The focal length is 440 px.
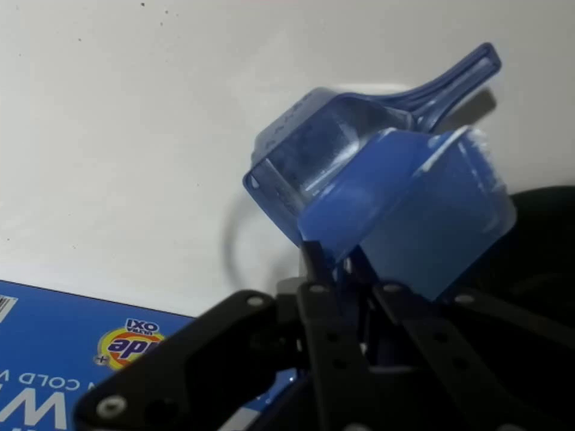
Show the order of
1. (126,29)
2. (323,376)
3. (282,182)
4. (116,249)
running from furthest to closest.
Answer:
(116,249)
(126,29)
(282,182)
(323,376)

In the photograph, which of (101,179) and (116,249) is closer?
(101,179)

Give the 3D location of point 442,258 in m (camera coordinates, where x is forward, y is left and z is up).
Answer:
(0.175, -0.059, -0.017)

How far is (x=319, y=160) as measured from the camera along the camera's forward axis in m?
0.204

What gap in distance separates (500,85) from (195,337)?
267 mm

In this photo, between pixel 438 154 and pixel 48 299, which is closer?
pixel 438 154

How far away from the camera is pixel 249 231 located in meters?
0.303

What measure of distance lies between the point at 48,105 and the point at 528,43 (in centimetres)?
29.0

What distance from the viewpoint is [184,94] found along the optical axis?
0.845 ft

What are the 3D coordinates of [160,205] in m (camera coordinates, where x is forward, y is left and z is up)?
(0.283, 0.084, 0.007)

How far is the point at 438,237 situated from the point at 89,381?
0.645ft

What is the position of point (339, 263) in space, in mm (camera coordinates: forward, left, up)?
(161, -19, -18)

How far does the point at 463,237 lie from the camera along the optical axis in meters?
0.173

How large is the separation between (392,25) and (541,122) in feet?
0.410

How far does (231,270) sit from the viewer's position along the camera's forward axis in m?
0.314

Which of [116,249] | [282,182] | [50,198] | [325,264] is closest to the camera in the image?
[325,264]

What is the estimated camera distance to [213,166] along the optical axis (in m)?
0.279

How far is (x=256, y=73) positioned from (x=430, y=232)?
146 mm

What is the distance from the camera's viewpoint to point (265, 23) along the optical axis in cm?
25.0

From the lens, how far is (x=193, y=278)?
0.311m

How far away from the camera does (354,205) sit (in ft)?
0.551

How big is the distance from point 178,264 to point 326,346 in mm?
226

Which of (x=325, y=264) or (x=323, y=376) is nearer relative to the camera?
(x=323, y=376)
